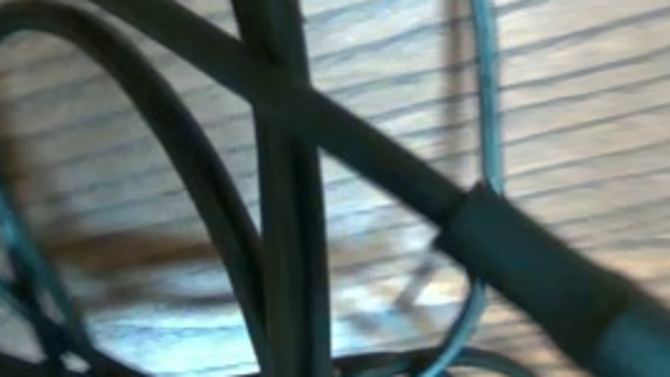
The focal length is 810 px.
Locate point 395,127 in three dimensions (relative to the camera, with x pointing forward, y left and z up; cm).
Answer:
(19.1, -1.4, 1.4)

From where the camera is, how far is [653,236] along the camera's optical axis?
214 mm

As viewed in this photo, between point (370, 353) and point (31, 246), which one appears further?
point (370, 353)

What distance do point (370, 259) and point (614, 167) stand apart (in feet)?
0.214

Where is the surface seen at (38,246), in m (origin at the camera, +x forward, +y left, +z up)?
(0.187, 0.069, -0.014)

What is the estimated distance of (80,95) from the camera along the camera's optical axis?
0.176m

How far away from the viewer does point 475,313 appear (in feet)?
0.681

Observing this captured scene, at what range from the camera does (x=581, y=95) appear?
0.640 ft

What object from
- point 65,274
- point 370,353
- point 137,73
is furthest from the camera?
point 370,353

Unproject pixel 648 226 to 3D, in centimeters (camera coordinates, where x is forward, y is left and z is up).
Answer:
(21.2, -8.2, -1.0)

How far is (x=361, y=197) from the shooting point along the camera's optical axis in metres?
0.196

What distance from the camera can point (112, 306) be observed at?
19.6 centimetres

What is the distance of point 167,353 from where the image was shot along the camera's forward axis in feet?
0.667

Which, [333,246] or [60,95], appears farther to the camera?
[333,246]

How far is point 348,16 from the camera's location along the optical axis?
17.9 centimetres

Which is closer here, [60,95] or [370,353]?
[60,95]

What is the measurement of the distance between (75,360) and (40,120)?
0.201ft

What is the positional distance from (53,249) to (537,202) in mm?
118

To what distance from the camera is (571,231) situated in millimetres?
209

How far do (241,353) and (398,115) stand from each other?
0.238ft

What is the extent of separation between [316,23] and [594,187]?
83 millimetres

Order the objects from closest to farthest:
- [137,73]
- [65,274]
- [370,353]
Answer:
[137,73]
[65,274]
[370,353]

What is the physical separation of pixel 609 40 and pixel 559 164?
0.032 metres
